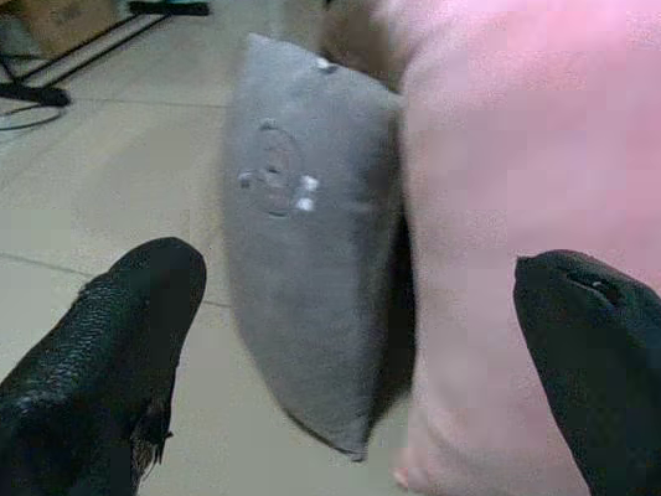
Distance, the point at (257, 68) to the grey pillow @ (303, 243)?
18.6 cm
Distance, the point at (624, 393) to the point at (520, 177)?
18.0 cm
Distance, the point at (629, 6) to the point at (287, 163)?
25.7 cm
